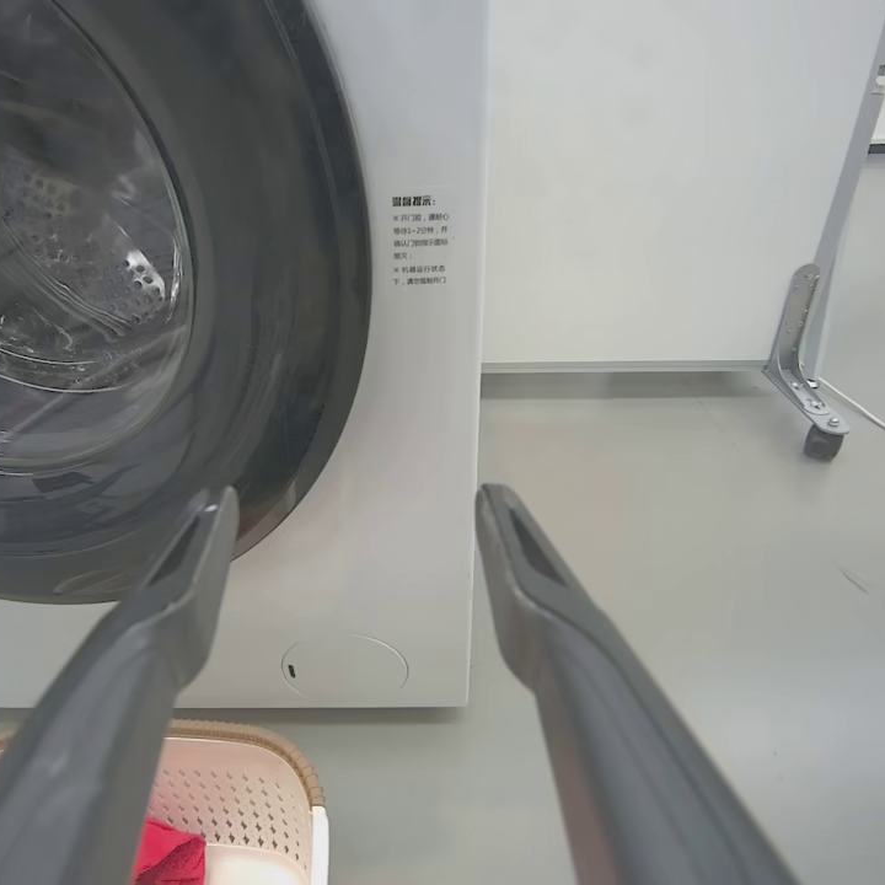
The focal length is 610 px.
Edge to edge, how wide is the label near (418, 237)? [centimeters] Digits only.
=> 3.7
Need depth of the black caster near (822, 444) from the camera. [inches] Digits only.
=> 34.1
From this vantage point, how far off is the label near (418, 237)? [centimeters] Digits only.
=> 34.2
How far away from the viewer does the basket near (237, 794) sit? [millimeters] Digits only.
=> 448
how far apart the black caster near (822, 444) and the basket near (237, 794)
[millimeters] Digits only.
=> 902
